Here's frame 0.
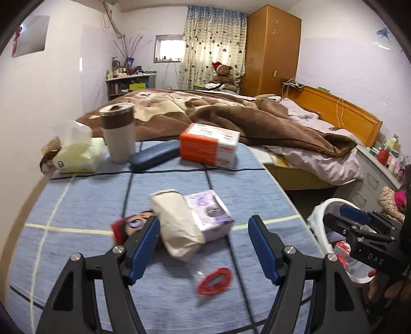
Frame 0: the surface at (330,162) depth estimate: 25.3 in
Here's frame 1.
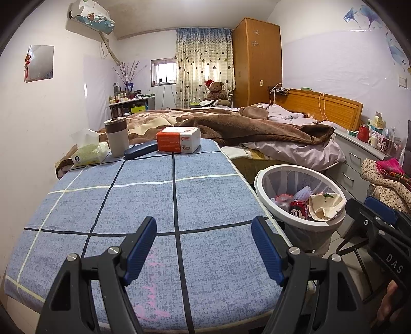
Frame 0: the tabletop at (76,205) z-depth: 9.1 in
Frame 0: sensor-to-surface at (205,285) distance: 5.6 in
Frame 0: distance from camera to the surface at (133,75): 70.7 in
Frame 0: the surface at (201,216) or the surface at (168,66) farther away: the surface at (168,66)
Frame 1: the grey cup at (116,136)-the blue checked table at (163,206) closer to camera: the blue checked table
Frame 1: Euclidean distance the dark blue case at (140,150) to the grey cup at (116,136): 4.0 in
